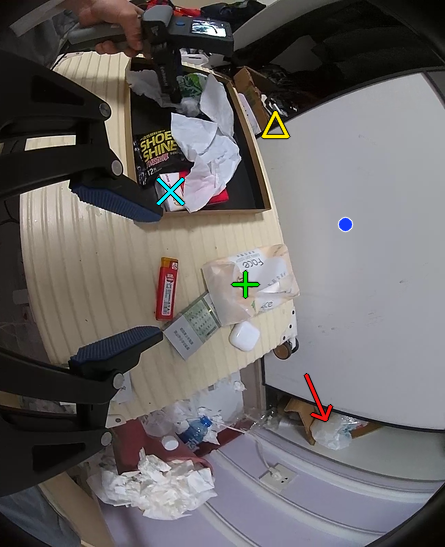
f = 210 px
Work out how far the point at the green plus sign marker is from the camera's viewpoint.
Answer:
about 0.247 metres
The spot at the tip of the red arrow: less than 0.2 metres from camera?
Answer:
nope
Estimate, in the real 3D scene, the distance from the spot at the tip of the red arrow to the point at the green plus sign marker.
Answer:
about 0.501 metres
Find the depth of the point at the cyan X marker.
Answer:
about 0.234 metres
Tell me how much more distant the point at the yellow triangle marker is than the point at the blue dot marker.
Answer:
about 0.072 metres
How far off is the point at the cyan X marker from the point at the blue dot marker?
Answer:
about 0.307 metres
